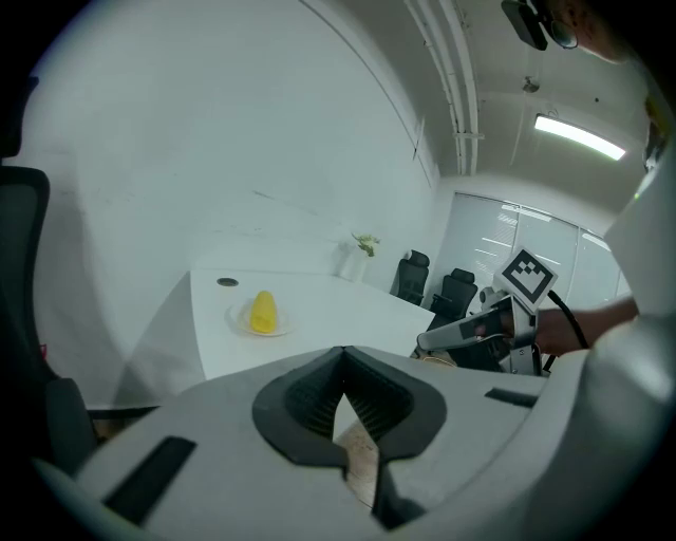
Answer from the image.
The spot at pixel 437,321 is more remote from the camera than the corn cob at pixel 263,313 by 149.2cm.
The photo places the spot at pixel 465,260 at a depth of 211.1cm.
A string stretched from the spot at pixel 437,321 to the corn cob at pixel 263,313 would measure 211.0cm.
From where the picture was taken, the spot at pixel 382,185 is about 111.2cm away.
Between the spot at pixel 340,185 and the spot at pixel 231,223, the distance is 59.1cm.
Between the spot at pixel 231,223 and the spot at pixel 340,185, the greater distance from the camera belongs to the spot at pixel 340,185.
